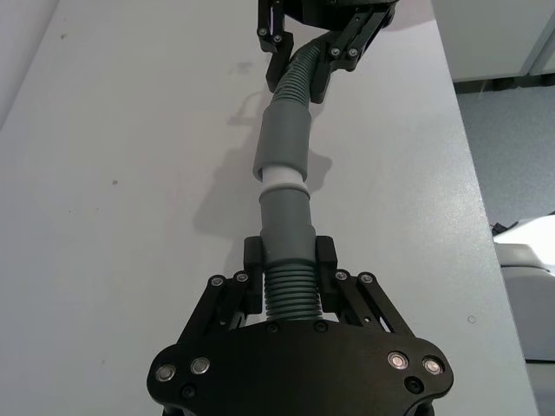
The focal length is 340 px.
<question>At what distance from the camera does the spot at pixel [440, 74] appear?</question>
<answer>40.7 cm.</answer>
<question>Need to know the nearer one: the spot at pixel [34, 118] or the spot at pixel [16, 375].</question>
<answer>The spot at pixel [16, 375].</answer>
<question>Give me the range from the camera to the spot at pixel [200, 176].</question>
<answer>34.0 cm.</answer>
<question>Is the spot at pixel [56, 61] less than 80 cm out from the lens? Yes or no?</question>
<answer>Yes.</answer>
